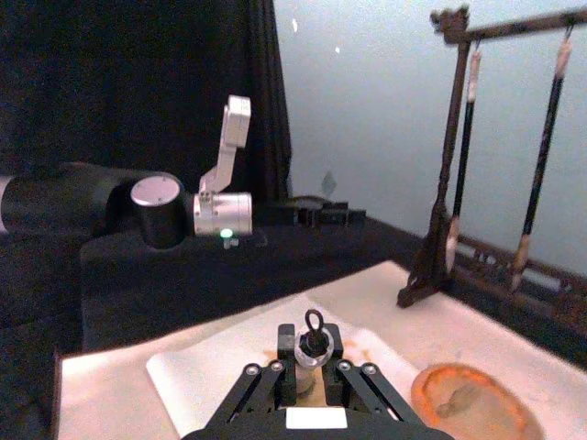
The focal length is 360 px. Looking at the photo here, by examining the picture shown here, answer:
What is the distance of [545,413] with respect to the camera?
0.337m

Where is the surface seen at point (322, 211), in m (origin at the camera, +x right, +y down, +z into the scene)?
(0.039, -0.012, 0.461)

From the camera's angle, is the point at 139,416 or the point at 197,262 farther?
the point at 197,262

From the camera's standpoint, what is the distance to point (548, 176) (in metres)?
0.512

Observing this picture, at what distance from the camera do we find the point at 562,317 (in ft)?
1.229

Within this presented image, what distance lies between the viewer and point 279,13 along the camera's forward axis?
100.7cm

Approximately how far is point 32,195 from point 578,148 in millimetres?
689

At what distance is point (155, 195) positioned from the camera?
443 mm

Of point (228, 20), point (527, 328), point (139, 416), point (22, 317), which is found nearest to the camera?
point (139, 416)

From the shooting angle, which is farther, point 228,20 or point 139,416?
point 228,20

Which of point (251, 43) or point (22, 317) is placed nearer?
point (22, 317)

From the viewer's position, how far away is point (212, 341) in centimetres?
45.2

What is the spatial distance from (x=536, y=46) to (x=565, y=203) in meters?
0.222

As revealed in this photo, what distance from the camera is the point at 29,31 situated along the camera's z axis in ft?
2.456

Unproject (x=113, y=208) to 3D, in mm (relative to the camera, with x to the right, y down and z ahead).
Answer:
(-230, -16, 465)

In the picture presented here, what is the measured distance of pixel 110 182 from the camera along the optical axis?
462 millimetres

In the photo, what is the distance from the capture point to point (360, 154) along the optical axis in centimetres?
84.6

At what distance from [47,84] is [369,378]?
3.068 ft

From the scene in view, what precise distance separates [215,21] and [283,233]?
61.9 cm

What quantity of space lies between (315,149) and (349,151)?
146mm

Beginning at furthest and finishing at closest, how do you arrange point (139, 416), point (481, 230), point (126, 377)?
1. point (481, 230)
2. point (126, 377)
3. point (139, 416)

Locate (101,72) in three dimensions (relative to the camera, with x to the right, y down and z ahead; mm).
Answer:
(-446, -347, 839)

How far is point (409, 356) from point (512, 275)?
148 mm
